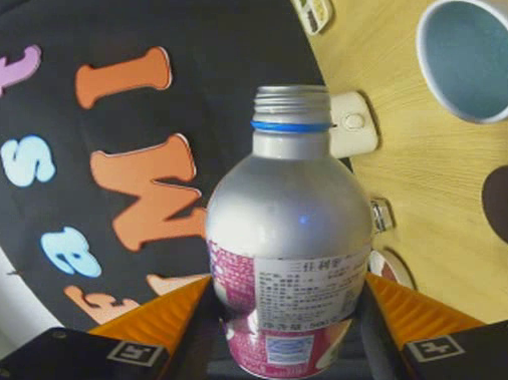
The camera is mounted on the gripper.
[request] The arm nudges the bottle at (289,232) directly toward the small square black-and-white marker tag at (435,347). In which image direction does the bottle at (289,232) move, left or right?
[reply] right
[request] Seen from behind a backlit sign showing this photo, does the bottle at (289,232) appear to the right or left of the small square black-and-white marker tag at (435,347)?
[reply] right
